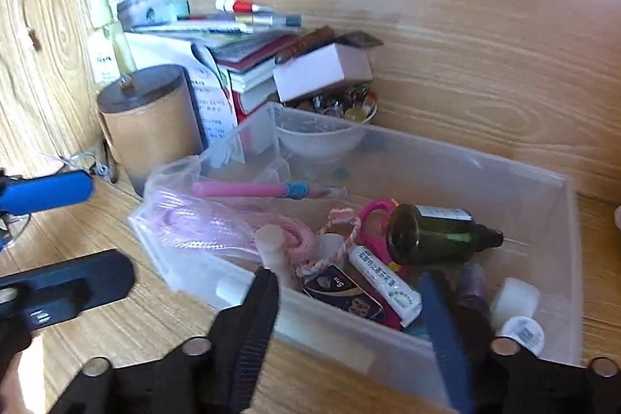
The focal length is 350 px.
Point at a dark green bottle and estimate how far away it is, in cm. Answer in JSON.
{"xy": [422, 235], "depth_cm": 21.2}
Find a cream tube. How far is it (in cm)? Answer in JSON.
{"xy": [393, 288], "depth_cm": 21.3}
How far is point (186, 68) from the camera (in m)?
0.296
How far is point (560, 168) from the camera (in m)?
0.314
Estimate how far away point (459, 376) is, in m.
0.070
